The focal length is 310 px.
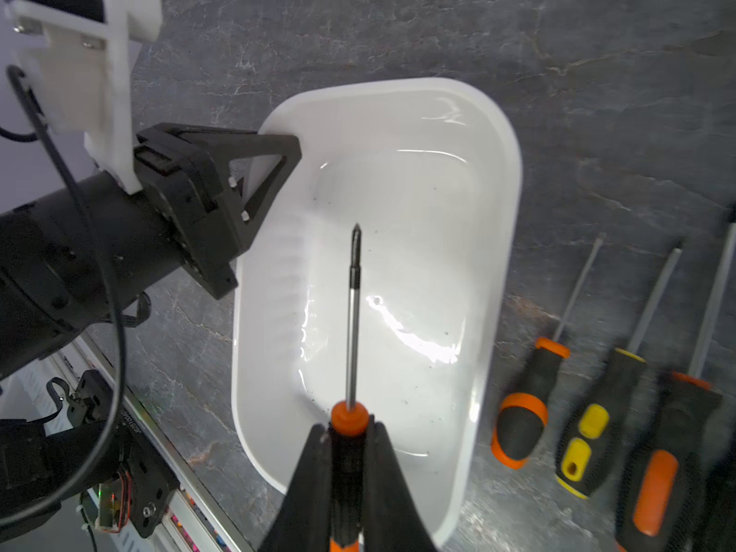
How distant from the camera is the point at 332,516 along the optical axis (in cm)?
6.6

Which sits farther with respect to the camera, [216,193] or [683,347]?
[683,347]

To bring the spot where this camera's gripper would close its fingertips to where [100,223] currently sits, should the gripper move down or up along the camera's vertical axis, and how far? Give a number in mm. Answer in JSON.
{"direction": "up", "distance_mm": 69}

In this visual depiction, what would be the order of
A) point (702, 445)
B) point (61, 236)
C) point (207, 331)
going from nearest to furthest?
1. point (61, 236)
2. point (702, 445)
3. point (207, 331)

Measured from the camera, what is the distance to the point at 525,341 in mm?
225

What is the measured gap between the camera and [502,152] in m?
0.147

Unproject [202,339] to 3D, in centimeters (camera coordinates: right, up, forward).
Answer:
(-17.9, -6.3, 32.0)

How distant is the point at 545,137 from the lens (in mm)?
232

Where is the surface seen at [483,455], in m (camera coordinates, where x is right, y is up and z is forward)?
(0.080, -0.117, 0.227)

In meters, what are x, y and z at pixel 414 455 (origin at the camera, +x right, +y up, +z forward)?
(0.034, -0.124, 0.237)

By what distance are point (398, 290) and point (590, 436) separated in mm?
139

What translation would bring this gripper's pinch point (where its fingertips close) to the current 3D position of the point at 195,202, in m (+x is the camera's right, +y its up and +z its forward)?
(-0.068, 0.079, 0.033)

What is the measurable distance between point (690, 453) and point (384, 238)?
0.670 feet

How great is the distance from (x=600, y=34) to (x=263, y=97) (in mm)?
291

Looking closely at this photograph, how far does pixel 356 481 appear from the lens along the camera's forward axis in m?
0.075

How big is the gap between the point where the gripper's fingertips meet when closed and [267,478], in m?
0.157

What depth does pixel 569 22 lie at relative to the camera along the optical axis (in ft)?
0.766

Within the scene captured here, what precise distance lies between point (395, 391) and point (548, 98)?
230mm

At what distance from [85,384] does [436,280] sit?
0.456m

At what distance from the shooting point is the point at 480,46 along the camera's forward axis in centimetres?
25.2

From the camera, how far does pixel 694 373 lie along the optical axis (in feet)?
0.649

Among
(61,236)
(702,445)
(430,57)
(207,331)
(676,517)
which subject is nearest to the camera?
(61,236)

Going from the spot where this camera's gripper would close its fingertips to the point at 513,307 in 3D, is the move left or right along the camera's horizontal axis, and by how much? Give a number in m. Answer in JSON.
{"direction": "right", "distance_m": 0.109}

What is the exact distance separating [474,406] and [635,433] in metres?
0.118

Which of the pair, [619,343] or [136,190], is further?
[619,343]

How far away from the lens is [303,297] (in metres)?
0.264

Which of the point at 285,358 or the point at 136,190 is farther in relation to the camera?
the point at 285,358
